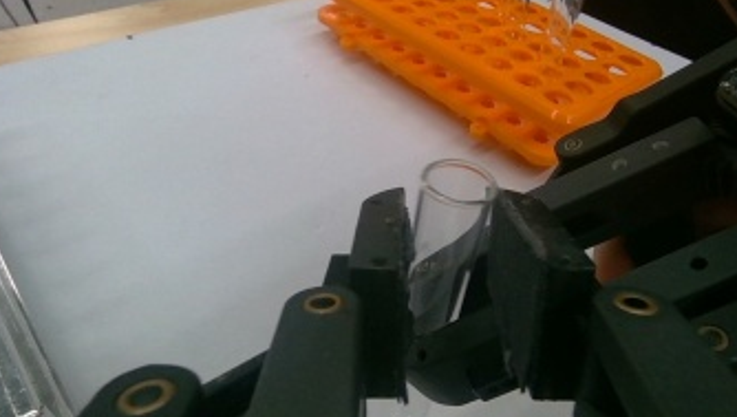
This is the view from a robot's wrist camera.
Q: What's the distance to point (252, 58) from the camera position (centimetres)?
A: About 37.5 centimeters.
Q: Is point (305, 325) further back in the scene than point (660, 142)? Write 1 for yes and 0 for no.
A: 0
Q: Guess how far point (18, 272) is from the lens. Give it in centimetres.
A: 22.4 centimeters.
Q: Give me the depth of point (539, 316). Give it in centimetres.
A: I'd estimate 7.5 centimeters.
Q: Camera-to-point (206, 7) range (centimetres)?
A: I'd say 47.7 centimeters.
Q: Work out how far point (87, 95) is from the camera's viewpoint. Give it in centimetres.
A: About 32.5 centimeters.
